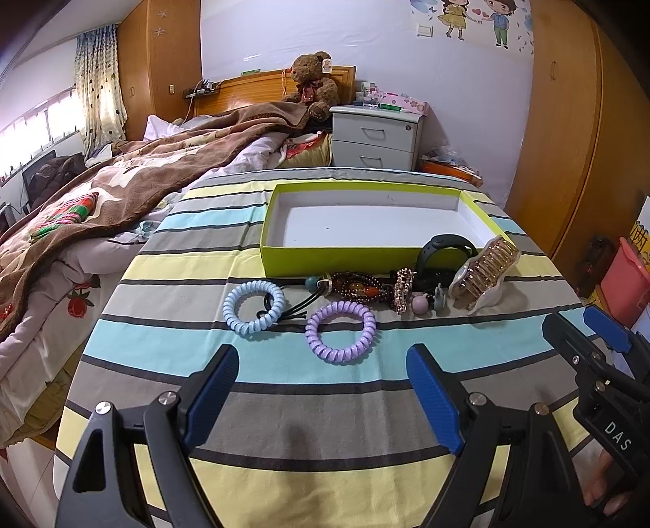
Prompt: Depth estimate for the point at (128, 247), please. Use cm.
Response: 41.0 cm

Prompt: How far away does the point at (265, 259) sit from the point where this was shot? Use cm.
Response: 21.8 cm

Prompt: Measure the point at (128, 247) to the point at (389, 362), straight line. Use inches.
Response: 21.0 in

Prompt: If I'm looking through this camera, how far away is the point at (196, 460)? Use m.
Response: 0.110 m

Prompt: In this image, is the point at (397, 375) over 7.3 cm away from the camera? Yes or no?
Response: yes

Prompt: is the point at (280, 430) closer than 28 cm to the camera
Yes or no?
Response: yes

